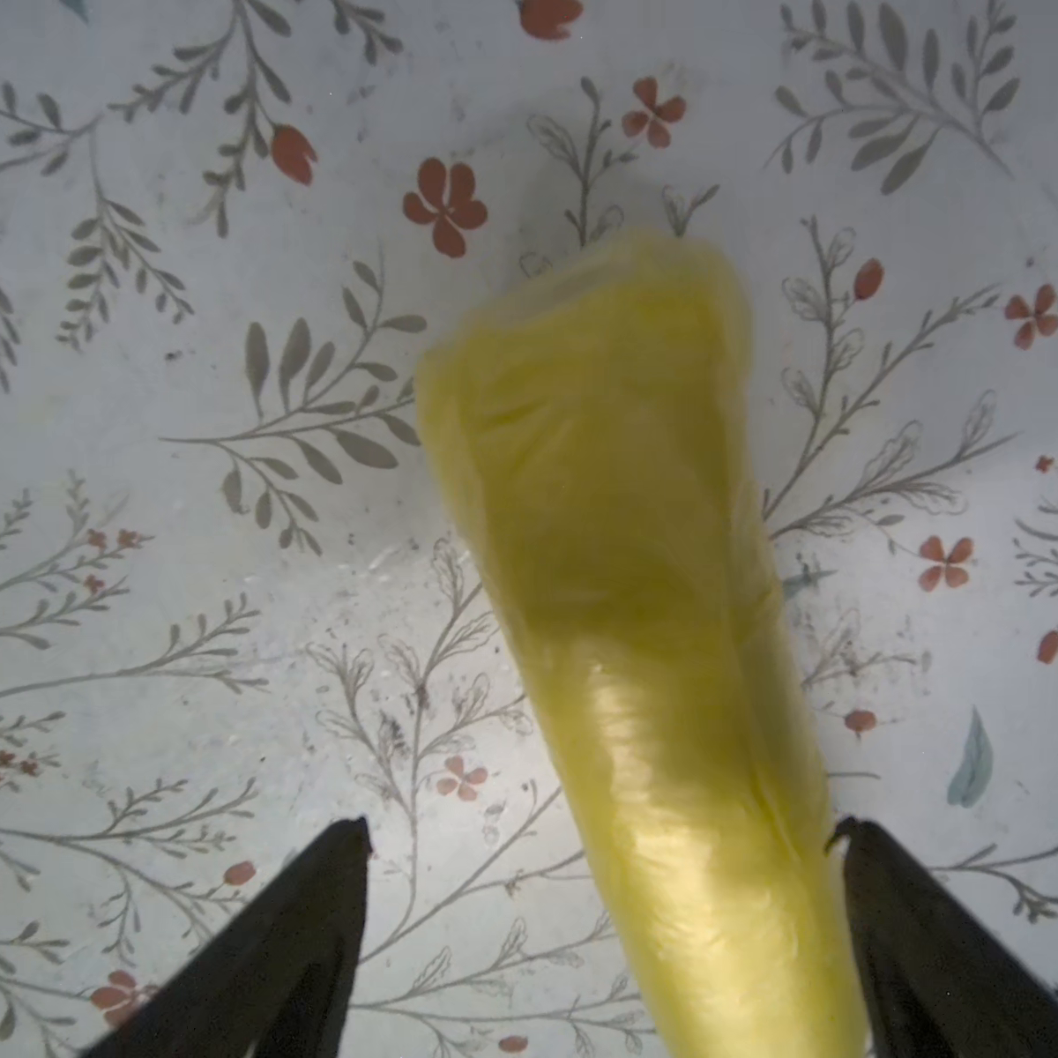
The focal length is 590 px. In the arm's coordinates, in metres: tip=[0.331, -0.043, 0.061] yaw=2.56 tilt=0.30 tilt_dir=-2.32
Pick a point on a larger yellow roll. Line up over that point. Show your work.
Larger yellow roll: pixel (581, 394)
Spot straight below the gripper: (611, 814)
Error right in the picture ≈ -0.005 m
Error up in the picture ≈ 0.068 m
Picture right, in the arm's axes = (cos(yaw), sin(yaw)) = (cos(2.56), sin(2.56)) = (-0.836, 0.549)
Picture up, in the arm's axes = (-sin(yaw), cos(yaw)) = (-0.549, -0.836)
Move = error right × picture right + error up × picture up = -0.005 × (-0.836, 0.549) + 0.068 × (-0.549, -0.836) = (-0.033, -0.060) m
New position = tip + move = (0.331, -0.043) + (-0.033, -0.060) = (0.298, -0.103) m
Length of the move = √((-0.033)² + (-0.060)²) = 0.068 m
Already lined up (within 0.02 m)? 0.068 ≥ 0.02, so no
